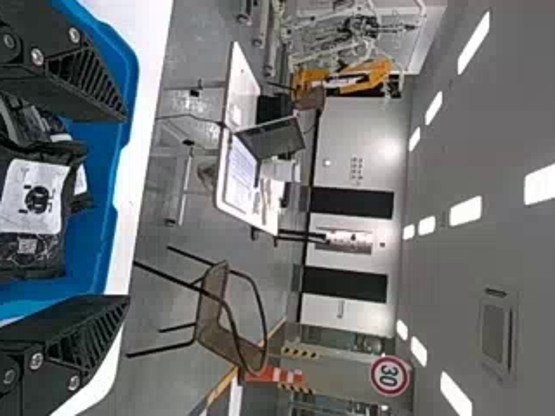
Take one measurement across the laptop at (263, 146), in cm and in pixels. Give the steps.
Physical size: about 34.5 cm
Endpoints: (225, 194), (288, 116)
Size in the image = sqrt((288 - 225)^2 + (194 - 116)^2) = 100 px
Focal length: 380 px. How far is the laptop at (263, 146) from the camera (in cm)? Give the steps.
Depth = focal length * physical size / size in the image = 380 * 34.5 / 100 = 131.1 cm
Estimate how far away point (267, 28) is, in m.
4.447
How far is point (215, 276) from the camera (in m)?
2.075
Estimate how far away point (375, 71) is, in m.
6.186
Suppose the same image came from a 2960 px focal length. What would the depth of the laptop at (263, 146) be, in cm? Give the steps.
Depth = focal length * physical size / size in the image = 2960 * 34.5 / 100 = 1021.2 cm
